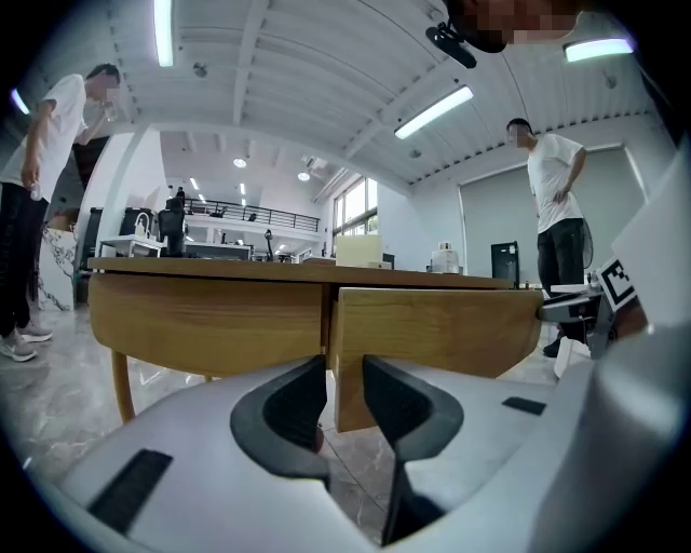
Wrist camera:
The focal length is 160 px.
Q: Range to the spot at pixel <464, 194>?
A: In camera coordinates, the spot at pixel <464, 194> has a depth of 9.0 feet.
Q: What's the camera's distance to the spot at pixel <305, 201>?
A: Seen from the camera, the spot at pixel <305, 201> lies at a depth of 19.5 feet.
Q: 1 foot — is the spot at pixel <225, 359> closer than that to the camera?
A: yes
Q: Could you estimate how far the spot at pixel <328, 138> is from the camera?
A: The picture puts the spot at pixel <328, 138> at a depth of 7.8 feet.
Q: Give the depth of the spot at pixel <220, 254> relative to the camera.
A: From where the picture was taken, the spot at pixel <220, 254> is about 4.9 feet away.
